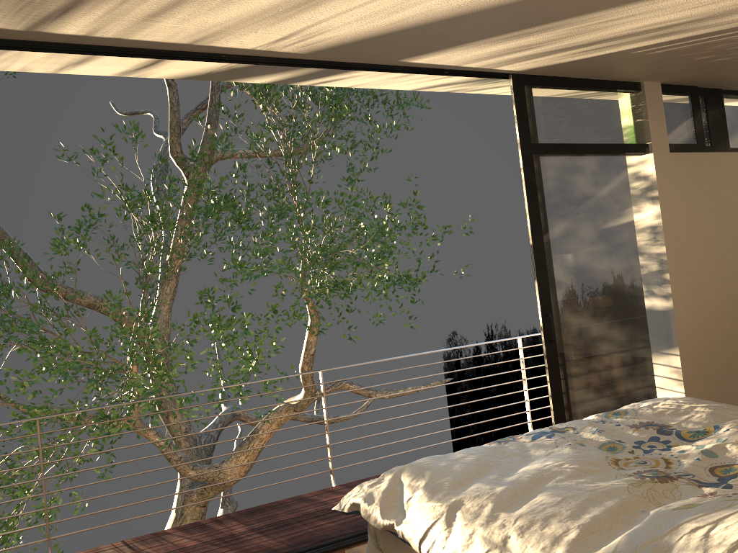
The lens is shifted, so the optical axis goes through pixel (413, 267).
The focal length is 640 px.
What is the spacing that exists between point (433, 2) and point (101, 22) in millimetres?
1314

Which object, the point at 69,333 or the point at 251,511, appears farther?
the point at 69,333

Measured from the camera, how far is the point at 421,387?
11822 millimetres

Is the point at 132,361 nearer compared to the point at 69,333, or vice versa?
the point at 69,333

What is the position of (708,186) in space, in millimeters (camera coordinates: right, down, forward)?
(2110, -574, 4562)

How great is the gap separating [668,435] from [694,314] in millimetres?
2239

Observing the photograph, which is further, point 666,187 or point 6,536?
point 6,536

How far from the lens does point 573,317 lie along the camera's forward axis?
395 centimetres

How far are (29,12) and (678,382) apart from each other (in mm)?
4134

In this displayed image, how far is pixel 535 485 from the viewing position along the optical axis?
1.95m

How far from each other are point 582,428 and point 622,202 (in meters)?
2.06

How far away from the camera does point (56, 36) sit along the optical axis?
2.69 meters

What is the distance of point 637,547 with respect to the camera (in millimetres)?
1388

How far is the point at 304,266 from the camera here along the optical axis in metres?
6.30

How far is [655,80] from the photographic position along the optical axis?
433 centimetres

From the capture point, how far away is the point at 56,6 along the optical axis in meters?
2.30

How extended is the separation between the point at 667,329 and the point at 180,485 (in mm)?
9508

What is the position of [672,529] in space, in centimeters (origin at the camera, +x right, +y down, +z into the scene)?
(57, 58, 140)

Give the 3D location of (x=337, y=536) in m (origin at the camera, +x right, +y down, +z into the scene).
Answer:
(-0.40, 1.40, 3.31)

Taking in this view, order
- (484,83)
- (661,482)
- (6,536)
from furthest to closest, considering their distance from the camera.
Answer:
1. (6,536)
2. (484,83)
3. (661,482)

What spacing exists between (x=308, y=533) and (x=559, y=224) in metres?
2.31

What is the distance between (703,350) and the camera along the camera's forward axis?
4.40 metres

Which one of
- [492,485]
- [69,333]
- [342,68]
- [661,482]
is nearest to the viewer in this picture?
[661,482]
